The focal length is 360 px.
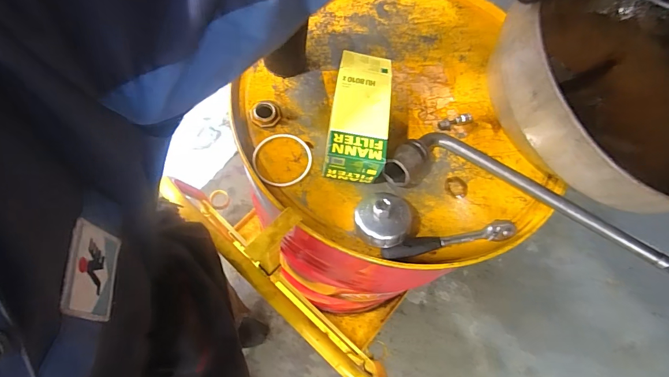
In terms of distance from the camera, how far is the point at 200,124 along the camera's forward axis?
152.9 cm

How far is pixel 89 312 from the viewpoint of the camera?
0.24 meters

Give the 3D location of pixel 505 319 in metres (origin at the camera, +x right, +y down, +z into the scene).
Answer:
(0.658, 0.504, 1.427)

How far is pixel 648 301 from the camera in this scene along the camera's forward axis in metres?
1.53

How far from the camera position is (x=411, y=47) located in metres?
0.67

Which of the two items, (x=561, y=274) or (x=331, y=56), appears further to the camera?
(x=561, y=274)

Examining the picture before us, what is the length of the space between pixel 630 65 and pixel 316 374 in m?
1.21

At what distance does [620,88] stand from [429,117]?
0.32 meters

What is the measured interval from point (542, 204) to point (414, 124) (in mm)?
229

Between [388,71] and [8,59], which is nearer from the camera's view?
[8,59]

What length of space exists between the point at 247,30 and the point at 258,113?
27.0cm

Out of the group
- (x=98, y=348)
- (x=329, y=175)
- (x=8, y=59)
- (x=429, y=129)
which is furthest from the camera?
(x=429, y=129)

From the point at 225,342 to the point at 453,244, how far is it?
0.34 meters

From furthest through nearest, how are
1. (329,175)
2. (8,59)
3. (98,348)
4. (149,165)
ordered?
(329,175) > (149,165) > (98,348) > (8,59)

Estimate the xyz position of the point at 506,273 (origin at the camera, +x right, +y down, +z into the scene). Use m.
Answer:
(0.689, 0.340, 1.491)

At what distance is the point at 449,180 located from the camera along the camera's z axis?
575 mm

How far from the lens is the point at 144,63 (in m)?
0.25

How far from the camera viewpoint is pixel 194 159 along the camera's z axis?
1484 mm

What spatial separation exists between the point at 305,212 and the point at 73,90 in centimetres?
34.7

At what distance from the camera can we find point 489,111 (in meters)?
0.64

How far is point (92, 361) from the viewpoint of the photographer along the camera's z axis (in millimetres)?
247

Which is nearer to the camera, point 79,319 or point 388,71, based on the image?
point 79,319

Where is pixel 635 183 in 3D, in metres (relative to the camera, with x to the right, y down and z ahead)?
(0.338, -0.006, 0.423)
